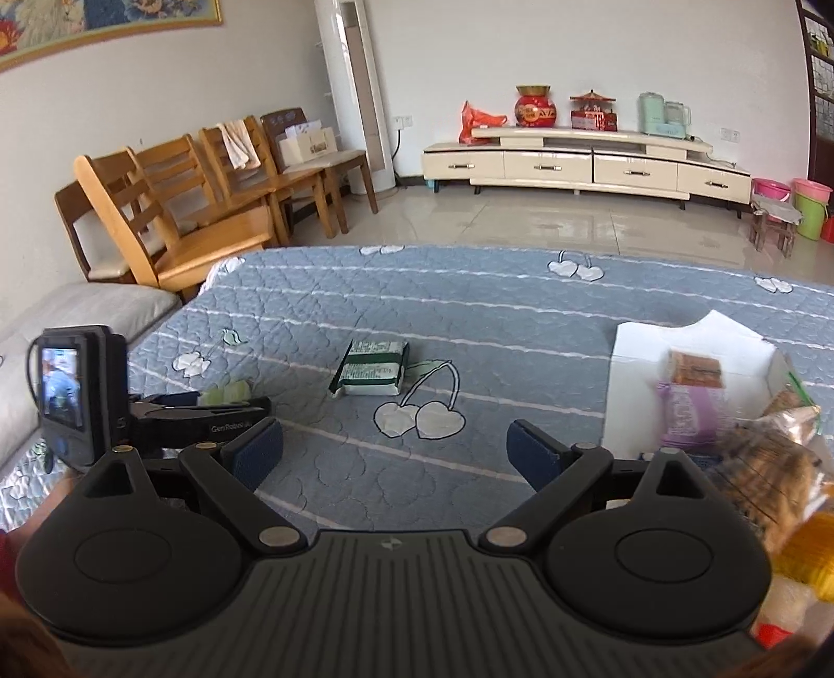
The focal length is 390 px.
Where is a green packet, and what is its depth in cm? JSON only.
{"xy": [371, 368], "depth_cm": 28.6}
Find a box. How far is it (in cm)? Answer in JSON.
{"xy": [299, 149], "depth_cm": 193.6}
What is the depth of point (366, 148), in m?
2.428
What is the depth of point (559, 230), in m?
1.720
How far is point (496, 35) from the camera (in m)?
1.875
